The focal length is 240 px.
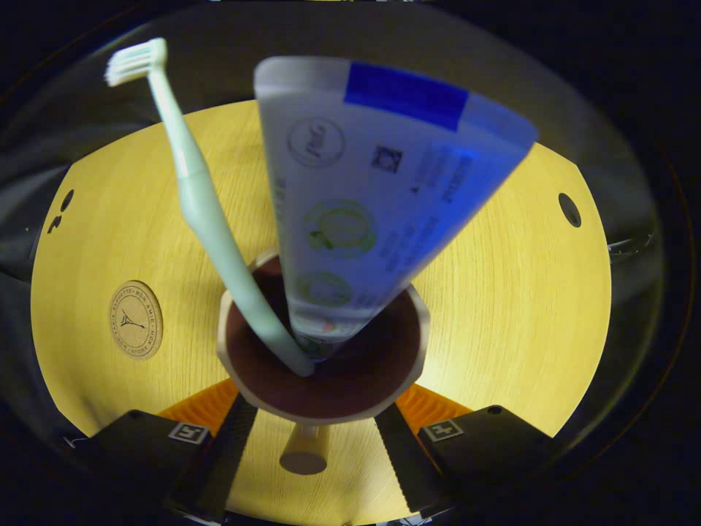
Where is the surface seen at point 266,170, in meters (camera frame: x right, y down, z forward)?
(-0.075, -0.098, 0.192)

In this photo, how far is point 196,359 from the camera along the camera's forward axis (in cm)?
15.0

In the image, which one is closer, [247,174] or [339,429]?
[339,429]

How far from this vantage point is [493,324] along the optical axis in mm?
173

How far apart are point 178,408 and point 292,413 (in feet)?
0.191

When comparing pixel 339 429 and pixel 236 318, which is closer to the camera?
pixel 236 318

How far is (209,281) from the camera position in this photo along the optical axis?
0.167 meters

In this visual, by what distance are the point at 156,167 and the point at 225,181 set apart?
0.123 meters

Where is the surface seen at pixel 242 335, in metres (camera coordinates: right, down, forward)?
(-0.041, 0.033, 0.081)

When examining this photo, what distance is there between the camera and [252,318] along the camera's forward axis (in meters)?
0.074

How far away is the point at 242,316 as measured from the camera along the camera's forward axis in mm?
78

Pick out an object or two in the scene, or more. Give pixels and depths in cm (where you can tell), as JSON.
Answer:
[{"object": "coaster", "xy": [134, 330], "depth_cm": 14.8}, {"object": "cup", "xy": [323, 364]}]

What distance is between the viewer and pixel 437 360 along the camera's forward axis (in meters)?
0.164

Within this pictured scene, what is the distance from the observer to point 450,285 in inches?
7.00

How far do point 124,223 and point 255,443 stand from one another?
30.1 centimetres

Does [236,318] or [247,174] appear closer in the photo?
[236,318]

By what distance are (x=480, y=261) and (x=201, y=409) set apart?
0.227m

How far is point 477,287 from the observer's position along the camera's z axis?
17.9cm
